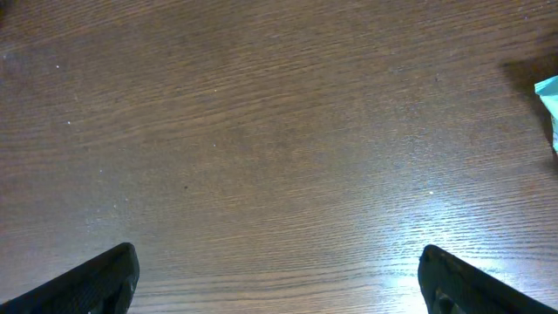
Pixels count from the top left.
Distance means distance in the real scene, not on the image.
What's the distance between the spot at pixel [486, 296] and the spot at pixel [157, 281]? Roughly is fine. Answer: Approx. 286 millimetres.
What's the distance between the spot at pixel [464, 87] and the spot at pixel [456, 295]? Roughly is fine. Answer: Approx. 192 millimetres.
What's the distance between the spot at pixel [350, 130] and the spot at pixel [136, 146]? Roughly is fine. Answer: Approx. 189 millimetres.
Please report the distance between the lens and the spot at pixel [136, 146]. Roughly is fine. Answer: Approx. 254 millimetres.
